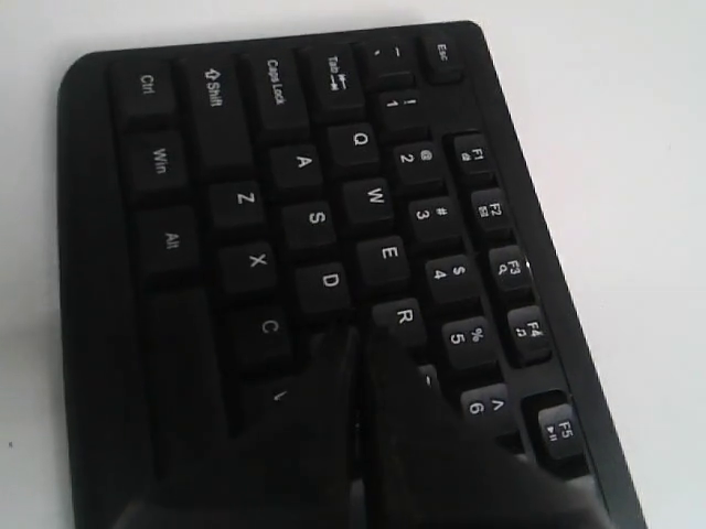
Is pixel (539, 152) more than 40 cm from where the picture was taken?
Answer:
no
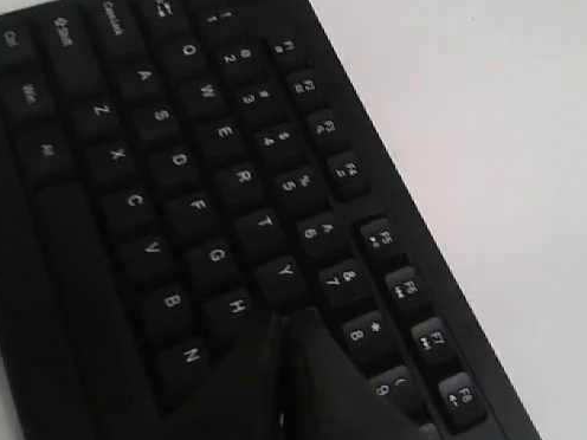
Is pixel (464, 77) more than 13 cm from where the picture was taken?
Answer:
yes
